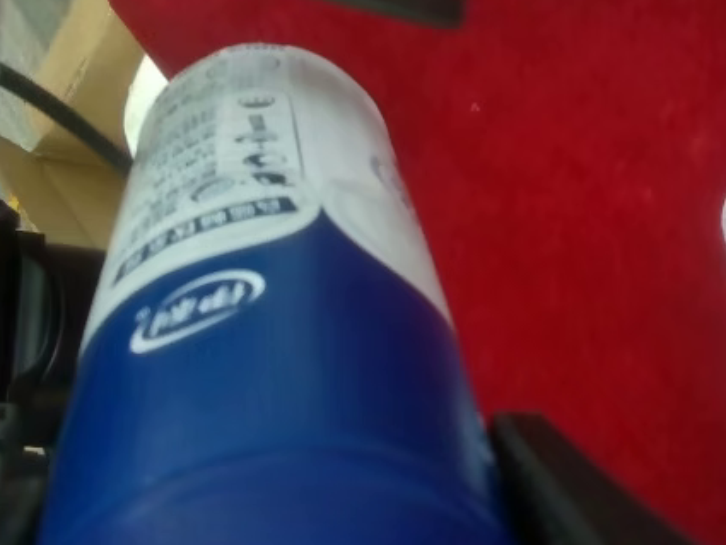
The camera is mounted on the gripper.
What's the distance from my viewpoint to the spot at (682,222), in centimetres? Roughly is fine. 41cm
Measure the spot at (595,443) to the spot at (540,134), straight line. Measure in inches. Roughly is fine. 5in
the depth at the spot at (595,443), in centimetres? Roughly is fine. 43cm
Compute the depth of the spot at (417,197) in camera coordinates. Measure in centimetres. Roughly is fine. 50cm
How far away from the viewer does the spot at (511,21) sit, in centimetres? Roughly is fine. 47cm
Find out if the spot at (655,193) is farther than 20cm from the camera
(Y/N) Y
